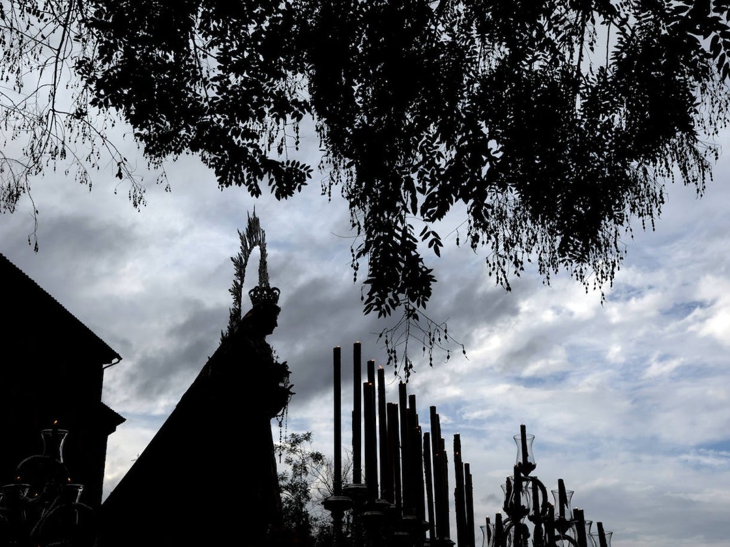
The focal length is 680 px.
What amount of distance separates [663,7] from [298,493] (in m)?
23.8

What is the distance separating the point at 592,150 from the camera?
19.8ft

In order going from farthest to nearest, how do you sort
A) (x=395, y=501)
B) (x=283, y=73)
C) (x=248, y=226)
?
(x=248, y=226) → (x=283, y=73) → (x=395, y=501)

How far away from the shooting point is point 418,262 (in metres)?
5.67

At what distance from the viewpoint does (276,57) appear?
6.05 meters

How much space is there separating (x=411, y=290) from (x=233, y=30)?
109 inches

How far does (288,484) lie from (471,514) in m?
21.5

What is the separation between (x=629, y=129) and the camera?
5.89 m

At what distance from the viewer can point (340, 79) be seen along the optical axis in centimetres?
585

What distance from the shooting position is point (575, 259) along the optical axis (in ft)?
20.0

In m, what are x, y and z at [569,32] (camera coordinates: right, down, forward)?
(1.73, -2.04, 5.82)

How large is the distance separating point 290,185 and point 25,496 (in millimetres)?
3569

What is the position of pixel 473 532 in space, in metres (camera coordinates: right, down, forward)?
(1.00, 2.39, 6.33)

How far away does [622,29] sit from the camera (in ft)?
18.4

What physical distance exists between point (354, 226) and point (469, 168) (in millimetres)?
1086

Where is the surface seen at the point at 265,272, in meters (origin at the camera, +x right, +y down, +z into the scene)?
(-0.92, -0.01, 6.33)

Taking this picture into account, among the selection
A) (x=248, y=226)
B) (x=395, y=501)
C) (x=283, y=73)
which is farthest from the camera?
(x=248, y=226)

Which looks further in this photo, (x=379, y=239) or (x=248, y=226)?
(x=248, y=226)

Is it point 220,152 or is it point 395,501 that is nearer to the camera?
point 395,501

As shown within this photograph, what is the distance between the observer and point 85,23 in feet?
18.5

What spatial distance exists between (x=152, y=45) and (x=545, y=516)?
17.1 feet

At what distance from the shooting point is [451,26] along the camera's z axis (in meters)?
5.90

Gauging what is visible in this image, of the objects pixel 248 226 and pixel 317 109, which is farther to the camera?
pixel 248 226
